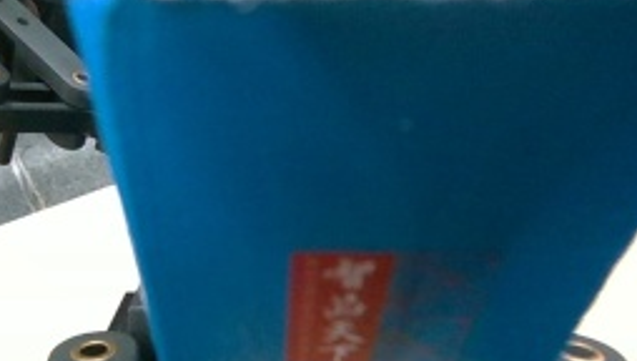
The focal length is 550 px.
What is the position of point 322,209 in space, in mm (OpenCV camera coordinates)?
(0, 2, 41)

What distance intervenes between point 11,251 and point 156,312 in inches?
16.93

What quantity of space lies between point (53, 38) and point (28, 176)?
143.3 centimetres

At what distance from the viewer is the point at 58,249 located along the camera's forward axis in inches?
16.28

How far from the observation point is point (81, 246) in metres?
0.42

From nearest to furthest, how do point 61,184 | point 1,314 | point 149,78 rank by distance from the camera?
1. point 149,78
2. point 1,314
3. point 61,184

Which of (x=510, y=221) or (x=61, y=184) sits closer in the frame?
(x=510, y=221)

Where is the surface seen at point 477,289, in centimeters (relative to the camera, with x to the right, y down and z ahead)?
(1.3, 0.9, 4.7)

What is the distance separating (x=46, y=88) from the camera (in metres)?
0.13

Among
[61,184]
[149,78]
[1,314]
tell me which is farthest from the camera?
[61,184]

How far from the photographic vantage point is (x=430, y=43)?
0.112 ft

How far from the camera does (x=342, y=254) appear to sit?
0.04 metres

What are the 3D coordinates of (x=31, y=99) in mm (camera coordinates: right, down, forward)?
(-73, -21, 132)

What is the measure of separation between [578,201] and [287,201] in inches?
0.84

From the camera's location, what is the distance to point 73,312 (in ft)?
1.21

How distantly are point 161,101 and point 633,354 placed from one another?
43.2 cm

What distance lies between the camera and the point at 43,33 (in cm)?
13.9

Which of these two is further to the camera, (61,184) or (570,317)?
(61,184)

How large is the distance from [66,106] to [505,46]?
0.13 m

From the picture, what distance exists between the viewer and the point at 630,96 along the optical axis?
37 mm

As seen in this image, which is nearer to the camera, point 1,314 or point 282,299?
point 282,299

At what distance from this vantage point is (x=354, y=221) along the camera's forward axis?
42 mm
